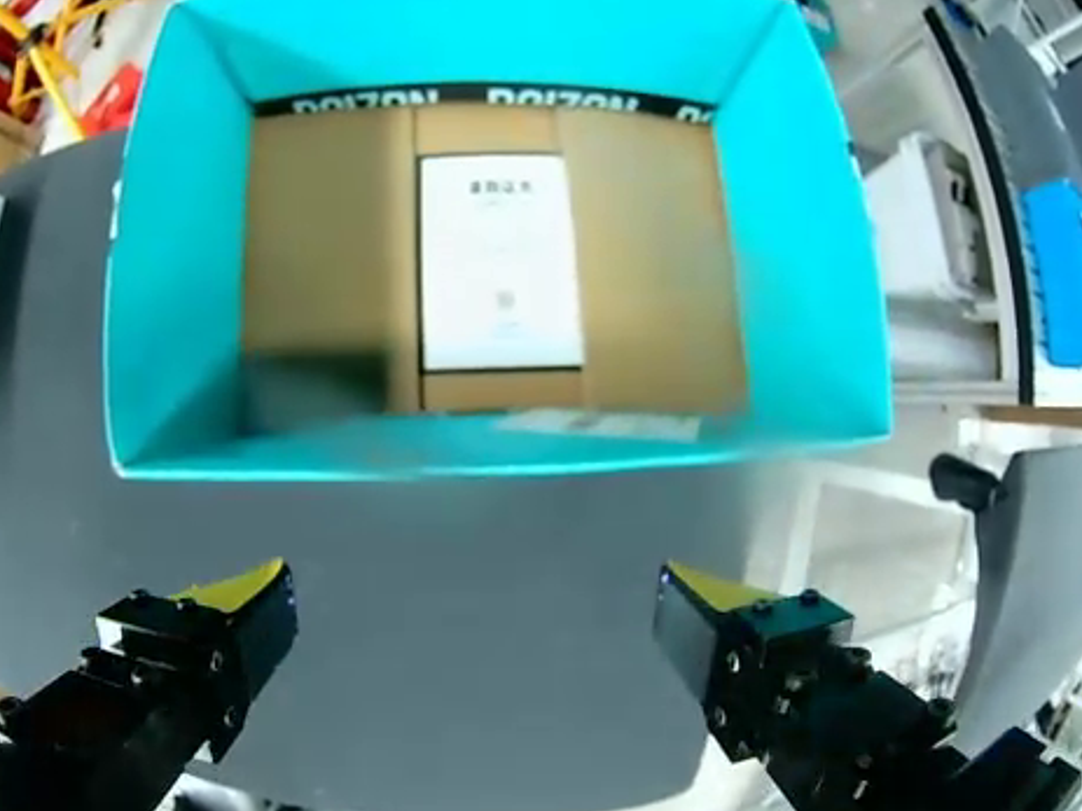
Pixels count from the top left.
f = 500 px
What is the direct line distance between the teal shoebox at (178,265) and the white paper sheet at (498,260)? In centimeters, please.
About 21.8 centimeters, straight-line.

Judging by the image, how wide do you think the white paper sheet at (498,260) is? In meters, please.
0.112 meters or so.

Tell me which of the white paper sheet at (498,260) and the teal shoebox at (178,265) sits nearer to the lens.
The teal shoebox is closer.

